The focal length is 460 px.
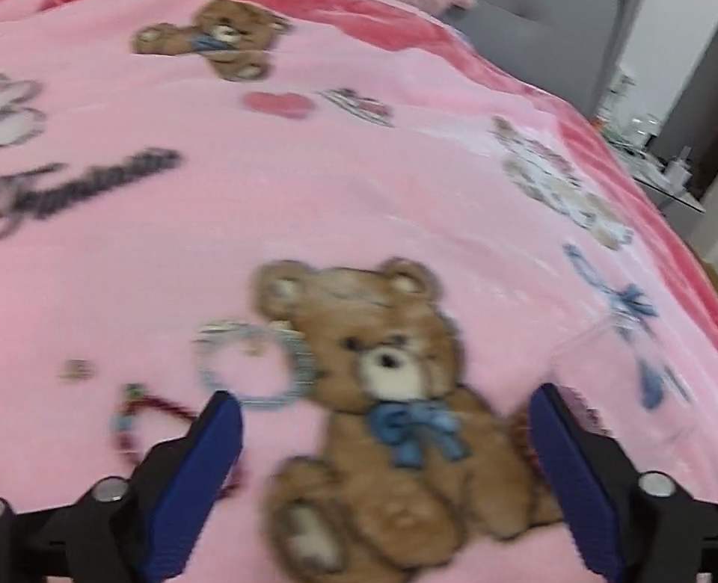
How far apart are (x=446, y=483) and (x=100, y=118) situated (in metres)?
0.39

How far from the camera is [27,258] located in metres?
0.23

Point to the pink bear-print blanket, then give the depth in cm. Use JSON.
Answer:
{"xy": [95, 243], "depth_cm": 25.9}

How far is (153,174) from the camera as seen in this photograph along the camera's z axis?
316 millimetres

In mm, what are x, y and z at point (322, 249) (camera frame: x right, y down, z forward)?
(-26, -31, 333)

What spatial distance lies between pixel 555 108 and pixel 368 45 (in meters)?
0.43

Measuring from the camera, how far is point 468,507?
0.719 ft

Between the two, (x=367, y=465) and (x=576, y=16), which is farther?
(x=576, y=16)

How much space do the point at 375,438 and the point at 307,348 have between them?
0.218 ft

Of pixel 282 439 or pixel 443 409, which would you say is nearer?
pixel 282 439

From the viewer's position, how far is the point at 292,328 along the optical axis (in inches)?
10.77

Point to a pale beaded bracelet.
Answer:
[255,366]

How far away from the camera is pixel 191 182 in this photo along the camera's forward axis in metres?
0.33

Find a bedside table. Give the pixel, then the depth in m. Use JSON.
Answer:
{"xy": [649, 166], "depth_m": 1.144}

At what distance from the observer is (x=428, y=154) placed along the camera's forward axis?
48.1cm

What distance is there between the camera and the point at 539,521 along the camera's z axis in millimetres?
225

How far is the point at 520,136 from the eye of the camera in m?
0.67

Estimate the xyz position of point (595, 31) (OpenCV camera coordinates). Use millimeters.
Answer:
(603, -676, 933)

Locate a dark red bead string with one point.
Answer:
(147, 421)

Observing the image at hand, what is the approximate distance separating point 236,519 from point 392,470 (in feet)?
0.27

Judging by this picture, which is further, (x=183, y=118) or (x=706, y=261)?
(x=706, y=261)
